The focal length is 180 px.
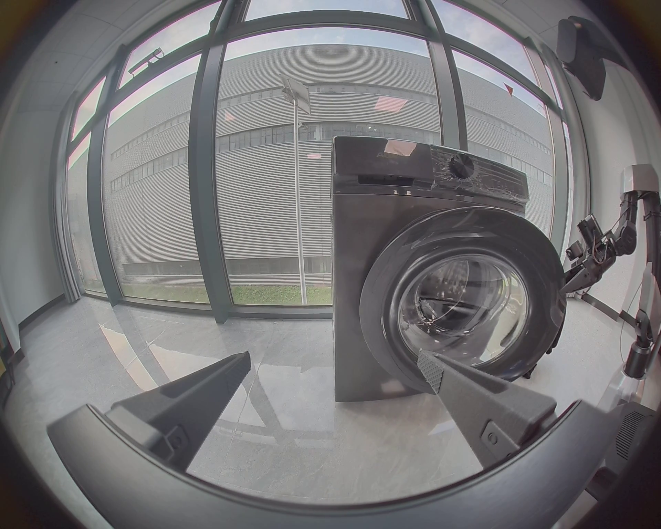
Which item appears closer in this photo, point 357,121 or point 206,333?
point 357,121

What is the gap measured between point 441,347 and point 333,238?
45.1 cm

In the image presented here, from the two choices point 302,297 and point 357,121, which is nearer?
point 357,121

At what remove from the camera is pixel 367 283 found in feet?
1.22

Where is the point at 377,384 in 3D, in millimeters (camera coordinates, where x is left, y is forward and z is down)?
(-159, 525, 404)

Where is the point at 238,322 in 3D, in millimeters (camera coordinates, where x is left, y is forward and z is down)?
(602, 1066, 379)

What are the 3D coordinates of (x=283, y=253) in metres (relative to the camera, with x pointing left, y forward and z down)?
(0.280, 1.059, -0.066)

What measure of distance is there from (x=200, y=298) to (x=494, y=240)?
163.2 centimetres

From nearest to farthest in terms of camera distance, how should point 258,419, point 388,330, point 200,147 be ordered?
point 388,330 → point 258,419 → point 200,147

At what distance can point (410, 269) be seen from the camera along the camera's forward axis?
374 mm

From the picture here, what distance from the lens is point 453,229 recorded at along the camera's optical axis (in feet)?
1.15

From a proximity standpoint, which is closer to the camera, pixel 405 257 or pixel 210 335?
pixel 405 257

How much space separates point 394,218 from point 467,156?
0.781ft

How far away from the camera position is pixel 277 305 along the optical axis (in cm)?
117.5

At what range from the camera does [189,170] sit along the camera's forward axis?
2.450ft

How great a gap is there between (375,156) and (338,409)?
0.78 m

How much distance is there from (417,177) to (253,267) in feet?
3.38

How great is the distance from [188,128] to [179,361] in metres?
1.37

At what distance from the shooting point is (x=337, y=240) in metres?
0.38

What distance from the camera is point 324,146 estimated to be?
865 mm

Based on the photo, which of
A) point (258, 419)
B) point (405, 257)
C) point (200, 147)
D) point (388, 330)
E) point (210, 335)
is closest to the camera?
point (405, 257)

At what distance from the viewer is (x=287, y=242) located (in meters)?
1.04

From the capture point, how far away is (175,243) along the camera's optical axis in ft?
3.33
